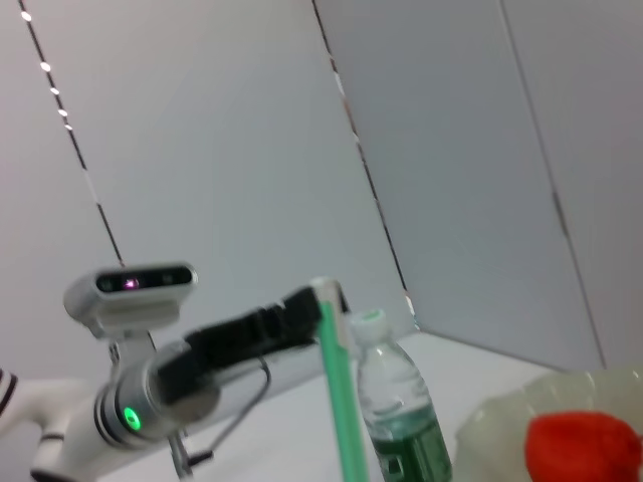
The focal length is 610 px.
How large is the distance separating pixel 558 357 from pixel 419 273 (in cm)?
28.6

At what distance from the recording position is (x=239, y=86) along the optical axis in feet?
2.98

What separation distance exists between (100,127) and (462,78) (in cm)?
49.3

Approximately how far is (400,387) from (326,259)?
484mm

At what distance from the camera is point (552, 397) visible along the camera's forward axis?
1.847 ft

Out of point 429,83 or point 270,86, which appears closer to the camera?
point 429,83

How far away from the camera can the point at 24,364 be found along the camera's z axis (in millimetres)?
824

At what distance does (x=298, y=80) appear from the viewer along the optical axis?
940 mm

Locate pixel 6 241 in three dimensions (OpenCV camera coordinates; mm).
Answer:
(-426, -1, 814)

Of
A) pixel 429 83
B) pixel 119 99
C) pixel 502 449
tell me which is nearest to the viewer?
pixel 502 449

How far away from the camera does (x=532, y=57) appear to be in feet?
1.90

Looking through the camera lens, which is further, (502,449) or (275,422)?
(275,422)

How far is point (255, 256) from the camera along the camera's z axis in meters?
0.93

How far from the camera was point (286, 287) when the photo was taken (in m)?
0.95

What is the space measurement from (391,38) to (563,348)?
43.4cm

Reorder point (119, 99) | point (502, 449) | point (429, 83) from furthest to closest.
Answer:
1. point (119, 99)
2. point (429, 83)
3. point (502, 449)

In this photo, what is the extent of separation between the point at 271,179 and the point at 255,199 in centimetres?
4.0

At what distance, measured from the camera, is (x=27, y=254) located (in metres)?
0.82

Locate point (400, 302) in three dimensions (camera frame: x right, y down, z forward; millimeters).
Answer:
(120, 100, 1013)

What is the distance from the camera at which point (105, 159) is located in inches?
33.56

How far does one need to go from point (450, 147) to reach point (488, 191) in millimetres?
79

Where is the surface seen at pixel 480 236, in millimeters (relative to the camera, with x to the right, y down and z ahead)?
(190, -8, 761)

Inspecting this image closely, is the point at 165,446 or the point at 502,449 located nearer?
the point at 502,449
